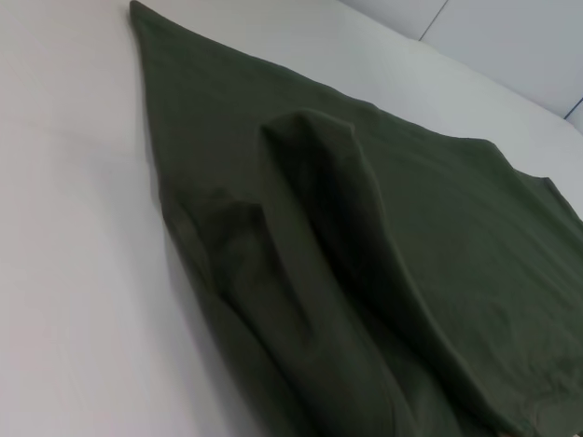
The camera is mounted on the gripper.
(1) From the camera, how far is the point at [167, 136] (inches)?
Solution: That's 13.3 inches.
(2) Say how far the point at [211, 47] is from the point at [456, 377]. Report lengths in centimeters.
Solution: 32.3 centimeters or so.
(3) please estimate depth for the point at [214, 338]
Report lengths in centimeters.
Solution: About 24.3 centimeters from the camera.
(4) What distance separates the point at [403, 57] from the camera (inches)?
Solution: Estimated at 31.9 inches.
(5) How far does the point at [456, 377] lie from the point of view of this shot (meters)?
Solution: Close to 0.297 meters.
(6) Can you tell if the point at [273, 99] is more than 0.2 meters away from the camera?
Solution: Yes
